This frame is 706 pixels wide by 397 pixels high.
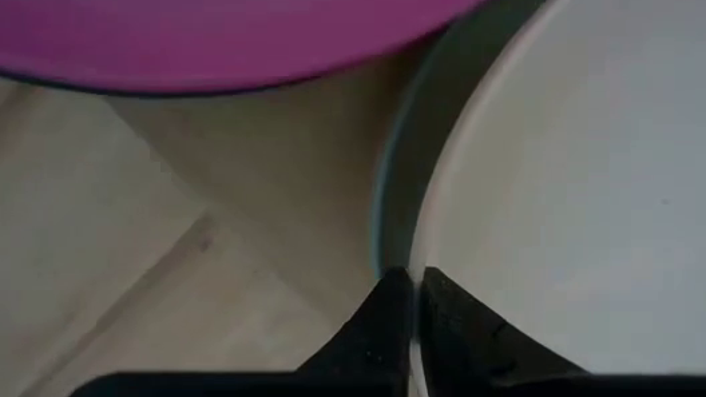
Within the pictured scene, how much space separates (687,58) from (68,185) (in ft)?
0.71

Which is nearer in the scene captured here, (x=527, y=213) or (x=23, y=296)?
(x=527, y=213)

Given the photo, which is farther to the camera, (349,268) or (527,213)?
(349,268)

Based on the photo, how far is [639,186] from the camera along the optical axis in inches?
5.53

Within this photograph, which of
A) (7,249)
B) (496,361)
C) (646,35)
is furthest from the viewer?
(7,249)

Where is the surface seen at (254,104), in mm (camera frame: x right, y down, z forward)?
(-37, -36, 170)

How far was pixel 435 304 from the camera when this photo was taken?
8.0 centimetres

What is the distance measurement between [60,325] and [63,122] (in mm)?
82

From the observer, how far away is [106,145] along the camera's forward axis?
166mm

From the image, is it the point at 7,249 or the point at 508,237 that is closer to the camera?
the point at 508,237

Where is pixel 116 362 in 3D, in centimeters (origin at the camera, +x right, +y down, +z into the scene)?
(-10.1, 7.1, 18.7)

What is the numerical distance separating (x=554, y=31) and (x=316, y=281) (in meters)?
0.13

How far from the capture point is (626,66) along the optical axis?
0.410ft

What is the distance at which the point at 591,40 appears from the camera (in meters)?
0.12

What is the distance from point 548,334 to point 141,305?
16.0cm

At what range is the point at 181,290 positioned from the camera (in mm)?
185

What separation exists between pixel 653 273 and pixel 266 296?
15.3 centimetres

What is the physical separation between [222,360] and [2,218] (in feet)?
0.33

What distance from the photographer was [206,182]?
0.17 metres

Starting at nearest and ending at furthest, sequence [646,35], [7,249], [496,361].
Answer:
[496,361], [646,35], [7,249]

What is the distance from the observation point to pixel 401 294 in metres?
0.08

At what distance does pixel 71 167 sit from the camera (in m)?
0.17

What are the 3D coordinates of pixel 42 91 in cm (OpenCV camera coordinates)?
(-10.8, -3.7, 15.8)
